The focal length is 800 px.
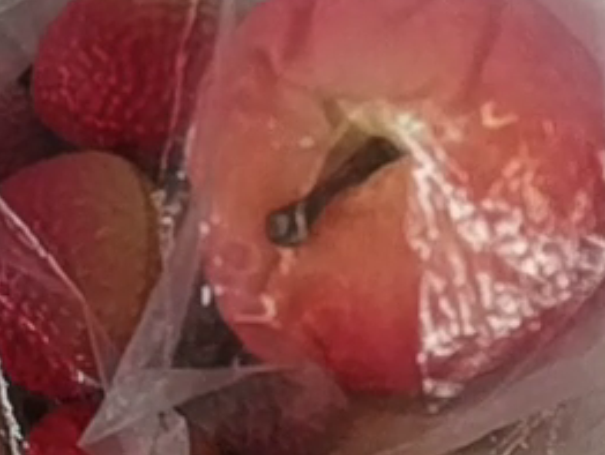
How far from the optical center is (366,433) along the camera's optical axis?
0.10 m

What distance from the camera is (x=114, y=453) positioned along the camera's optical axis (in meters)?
0.10

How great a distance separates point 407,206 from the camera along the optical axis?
0.299 feet

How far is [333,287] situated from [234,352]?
0.01 meters

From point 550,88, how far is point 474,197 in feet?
0.05

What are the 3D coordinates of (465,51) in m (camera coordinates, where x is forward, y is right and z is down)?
(0.091, 0.019, -0.020)

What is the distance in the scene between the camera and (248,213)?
0.10 m

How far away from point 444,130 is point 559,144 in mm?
13

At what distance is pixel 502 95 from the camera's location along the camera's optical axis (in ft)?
0.29

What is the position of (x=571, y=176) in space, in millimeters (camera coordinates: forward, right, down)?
(86, 30, -5)

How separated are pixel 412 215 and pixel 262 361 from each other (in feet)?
0.08

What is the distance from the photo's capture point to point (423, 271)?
90 millimetres

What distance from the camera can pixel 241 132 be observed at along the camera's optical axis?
0.10 m

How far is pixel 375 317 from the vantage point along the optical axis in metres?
0.09

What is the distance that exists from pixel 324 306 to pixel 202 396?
1.8 centimetres

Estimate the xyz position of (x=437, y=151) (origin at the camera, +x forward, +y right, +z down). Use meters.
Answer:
(0.091, 0.016, -0.008)

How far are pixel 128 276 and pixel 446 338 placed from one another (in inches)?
1.74

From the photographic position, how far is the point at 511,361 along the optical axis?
0.09 meters
